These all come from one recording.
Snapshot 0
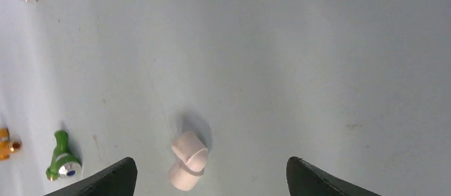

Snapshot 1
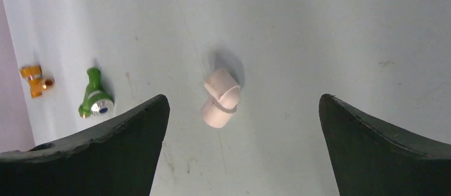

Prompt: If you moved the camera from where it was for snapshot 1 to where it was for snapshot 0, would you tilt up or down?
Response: Up.

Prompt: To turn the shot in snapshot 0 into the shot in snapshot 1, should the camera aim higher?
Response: No.

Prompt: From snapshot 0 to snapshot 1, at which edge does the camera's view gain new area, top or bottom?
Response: Bottom.

